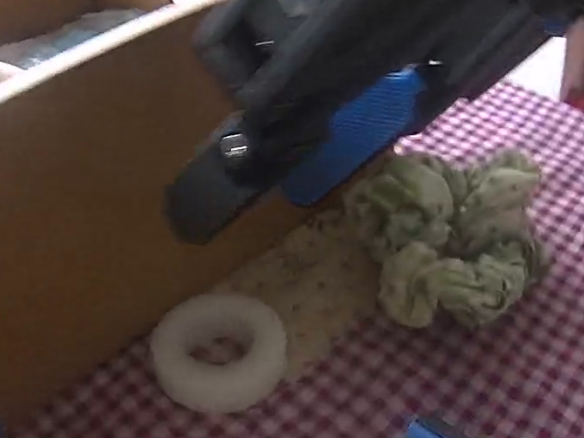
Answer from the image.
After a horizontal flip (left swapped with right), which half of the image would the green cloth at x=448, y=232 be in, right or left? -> Left
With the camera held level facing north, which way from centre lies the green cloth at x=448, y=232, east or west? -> East
